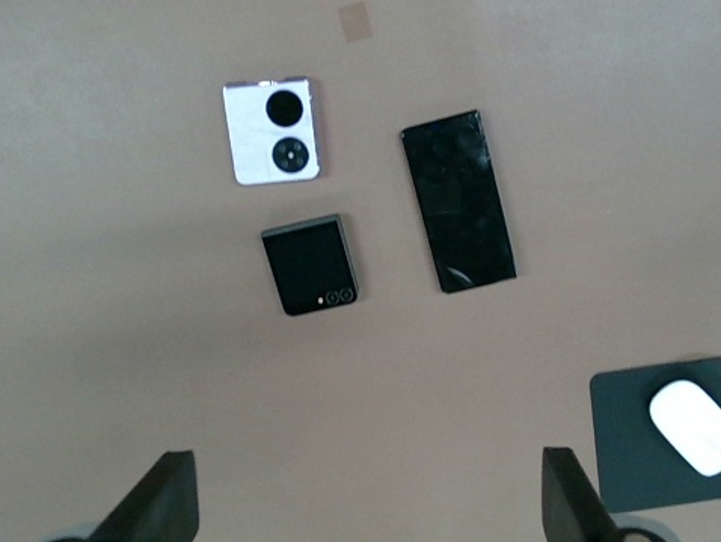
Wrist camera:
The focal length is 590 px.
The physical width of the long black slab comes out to 2.8 inches.
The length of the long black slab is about 6.1 inches.
